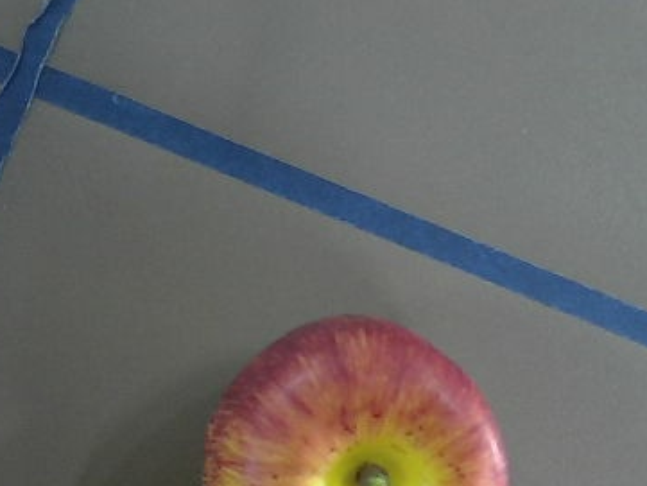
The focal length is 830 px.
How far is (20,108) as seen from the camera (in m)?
0.235

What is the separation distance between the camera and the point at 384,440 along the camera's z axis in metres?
0.196

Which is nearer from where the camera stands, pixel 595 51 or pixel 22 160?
pixel 22 160

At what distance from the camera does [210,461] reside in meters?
0.201

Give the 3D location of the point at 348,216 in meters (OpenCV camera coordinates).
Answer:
(0.007, -0.008, 0.244)

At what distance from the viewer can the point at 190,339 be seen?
234 millimetres

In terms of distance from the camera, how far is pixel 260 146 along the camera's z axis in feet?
0.799

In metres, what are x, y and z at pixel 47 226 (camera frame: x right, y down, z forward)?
(-0.078, -0.005, 0.233)

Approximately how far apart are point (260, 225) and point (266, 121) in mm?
30

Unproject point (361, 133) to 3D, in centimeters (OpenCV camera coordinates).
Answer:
(1.1, -3.2, 24.8)

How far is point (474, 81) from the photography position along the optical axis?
10.01 inches

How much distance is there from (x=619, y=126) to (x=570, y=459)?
0.101 metres

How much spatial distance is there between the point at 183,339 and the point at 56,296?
0.123 ft

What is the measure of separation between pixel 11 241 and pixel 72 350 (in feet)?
0.115

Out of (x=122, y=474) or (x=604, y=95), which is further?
(x=604, y=95)

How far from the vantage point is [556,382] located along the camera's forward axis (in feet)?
0.806

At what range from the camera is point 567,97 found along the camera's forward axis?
258 millimetres

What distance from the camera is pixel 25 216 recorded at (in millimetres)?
232

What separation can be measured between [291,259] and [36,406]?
83mm

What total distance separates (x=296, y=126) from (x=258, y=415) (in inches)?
3.56
